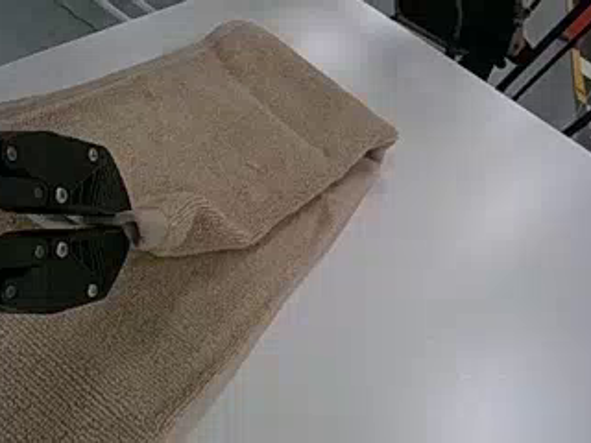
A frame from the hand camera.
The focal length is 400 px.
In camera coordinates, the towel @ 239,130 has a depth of 311 mm.
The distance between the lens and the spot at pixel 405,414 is 237 mm.
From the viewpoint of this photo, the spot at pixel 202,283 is 223 mm away.
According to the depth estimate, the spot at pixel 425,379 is 257 mm from the camera.
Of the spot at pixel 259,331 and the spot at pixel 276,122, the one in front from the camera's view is the spot at pixel 259,331.
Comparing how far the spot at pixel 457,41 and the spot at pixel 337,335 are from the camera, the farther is the spot at pixel 457,41.
